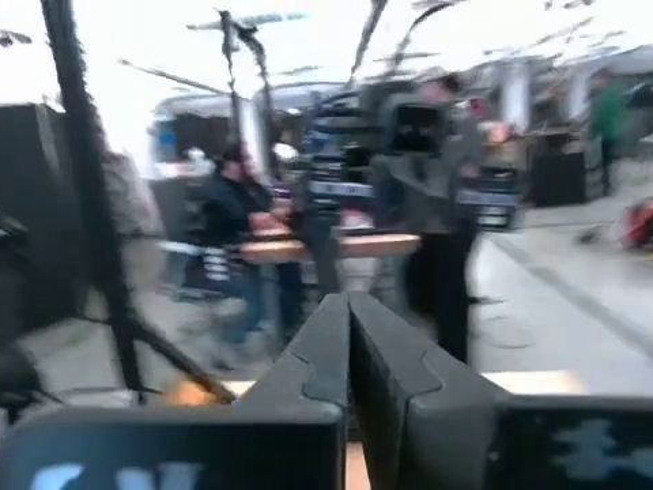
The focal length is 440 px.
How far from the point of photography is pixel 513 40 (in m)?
5.422

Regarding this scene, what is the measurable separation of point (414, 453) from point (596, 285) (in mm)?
4091

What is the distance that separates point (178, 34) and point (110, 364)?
3263 millimetres

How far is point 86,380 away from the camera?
277.0 cm

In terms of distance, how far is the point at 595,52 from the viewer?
5292 mm

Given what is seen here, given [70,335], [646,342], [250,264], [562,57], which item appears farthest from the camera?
[562,57]

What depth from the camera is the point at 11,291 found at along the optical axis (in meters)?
3.016

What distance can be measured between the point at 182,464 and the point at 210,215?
7.553ft

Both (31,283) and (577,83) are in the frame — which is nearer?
(31,283)

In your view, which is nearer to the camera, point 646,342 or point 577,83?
point 646,342

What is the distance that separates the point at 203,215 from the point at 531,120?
494.6 centimetres

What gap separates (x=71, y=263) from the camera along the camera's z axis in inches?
136.45

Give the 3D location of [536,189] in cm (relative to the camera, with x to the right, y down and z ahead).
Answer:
(272.9, -72.0, 596.2)

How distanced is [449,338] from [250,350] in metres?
1.294

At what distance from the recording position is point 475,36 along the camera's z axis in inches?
211.99

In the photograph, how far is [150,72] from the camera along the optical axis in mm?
4311

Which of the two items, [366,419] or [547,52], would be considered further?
[547,52]

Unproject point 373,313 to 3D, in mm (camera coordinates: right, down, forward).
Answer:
(9, 14, 91)

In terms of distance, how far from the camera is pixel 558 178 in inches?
230.97

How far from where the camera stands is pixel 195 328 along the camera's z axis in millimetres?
3254

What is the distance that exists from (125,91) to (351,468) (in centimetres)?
449.6

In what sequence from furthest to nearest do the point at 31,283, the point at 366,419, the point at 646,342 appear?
the point at 31,283 → the point at 646,342 → the point at 366,419

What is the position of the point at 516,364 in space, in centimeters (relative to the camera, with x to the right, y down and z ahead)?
(106.0, 66.8, 255.8)
